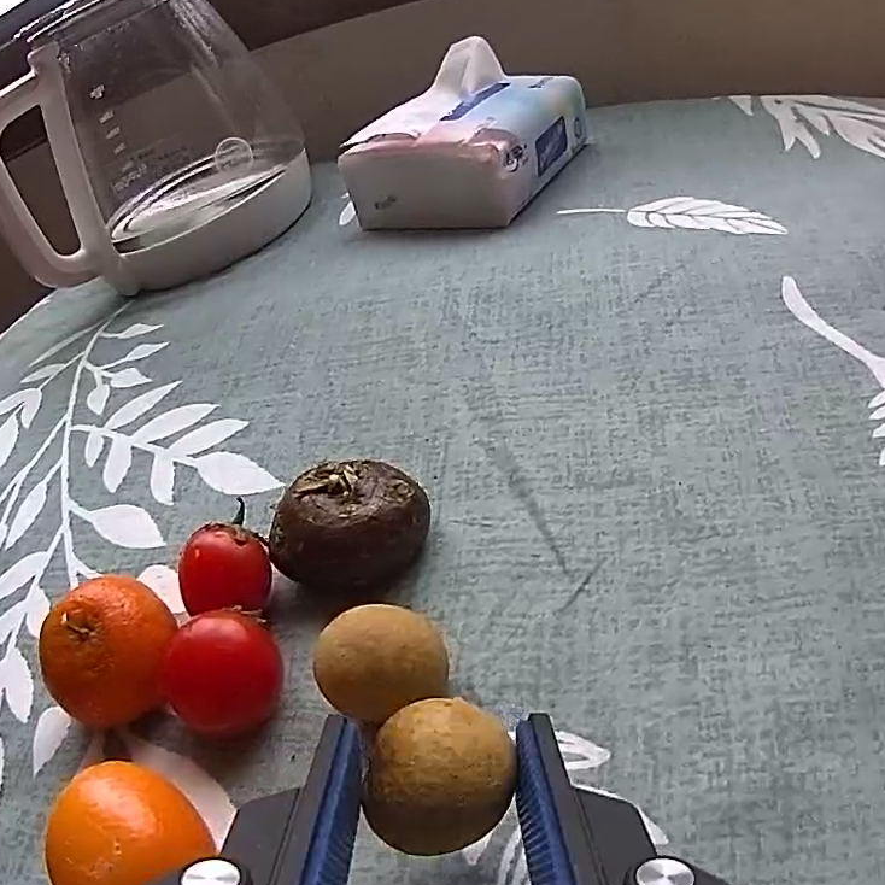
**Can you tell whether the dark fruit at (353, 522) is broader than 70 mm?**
No

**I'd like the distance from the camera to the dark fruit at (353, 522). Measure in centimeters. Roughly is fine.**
Close to 19 cm.

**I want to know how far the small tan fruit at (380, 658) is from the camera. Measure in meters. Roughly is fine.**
0.15 m, roughly.

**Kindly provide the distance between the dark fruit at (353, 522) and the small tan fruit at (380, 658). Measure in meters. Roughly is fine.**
Roughly 0.05 m in a straight line.

